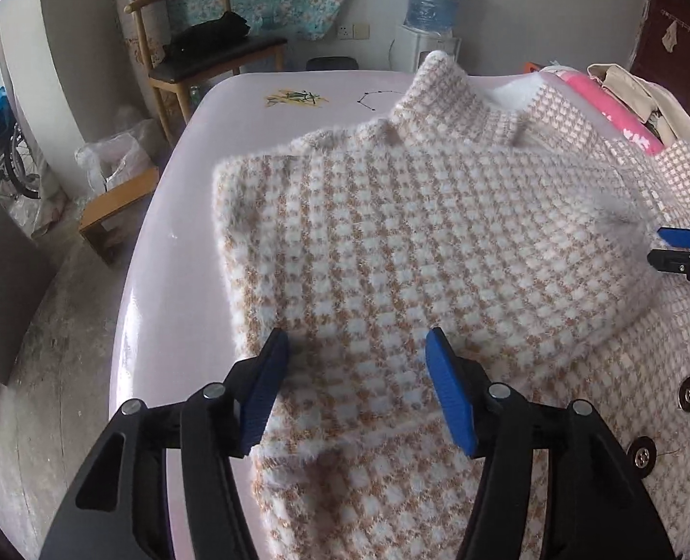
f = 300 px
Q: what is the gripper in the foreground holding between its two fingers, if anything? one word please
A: nothing
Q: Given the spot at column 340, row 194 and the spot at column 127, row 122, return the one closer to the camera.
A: The spot at column 340, row 194 is closer.
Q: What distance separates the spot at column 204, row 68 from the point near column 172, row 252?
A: Close to 76.6 centimetres.
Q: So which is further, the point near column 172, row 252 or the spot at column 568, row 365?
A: The point near column 172, row 252 is further away.
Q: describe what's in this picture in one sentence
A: a fuzzy white and tan checked garment with dark buttons lies partly folded on a pale pinkish table, with black and blue gripper fingers in front and a wooden chair and water dispenser in the background.
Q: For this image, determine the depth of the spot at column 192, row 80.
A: Depth: 60.3 centimetres.
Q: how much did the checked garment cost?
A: i can't tell its price from a photo.
